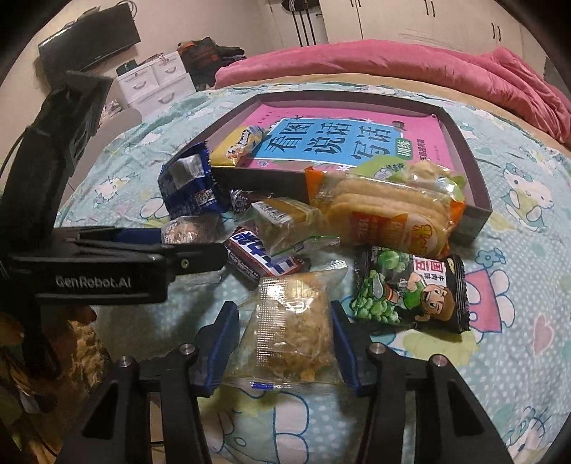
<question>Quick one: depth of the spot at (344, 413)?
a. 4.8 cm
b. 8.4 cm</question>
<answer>b</answer>
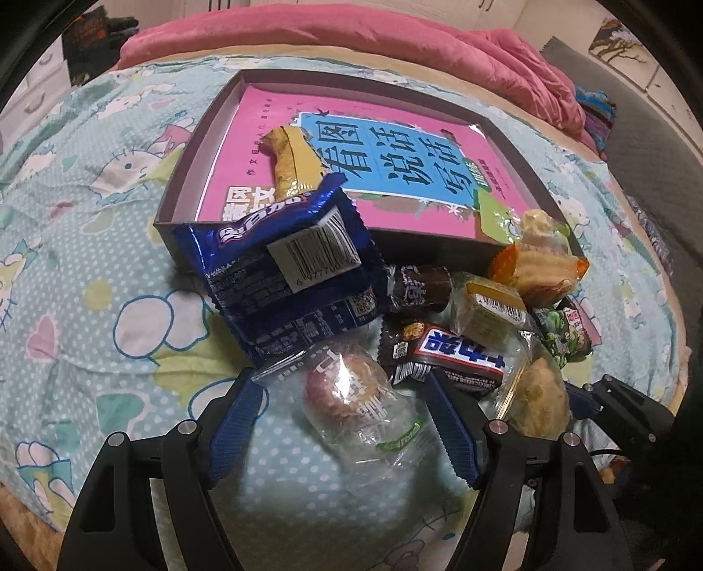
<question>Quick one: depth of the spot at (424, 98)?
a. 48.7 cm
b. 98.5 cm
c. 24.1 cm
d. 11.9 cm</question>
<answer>c</answer>
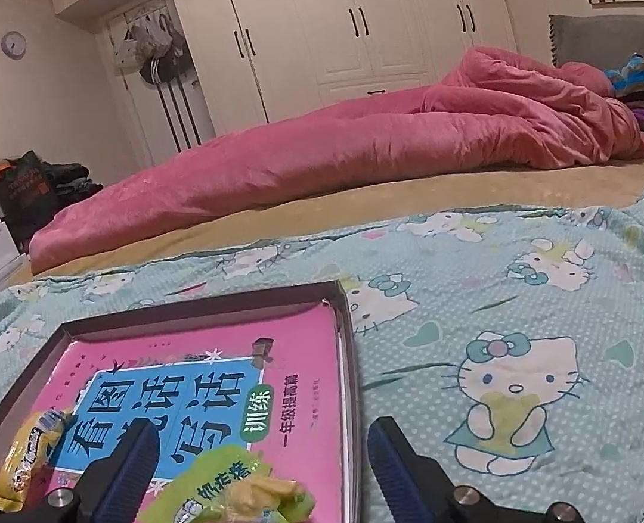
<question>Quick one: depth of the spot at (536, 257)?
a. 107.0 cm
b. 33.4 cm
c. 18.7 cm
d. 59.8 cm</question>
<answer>b</answer>
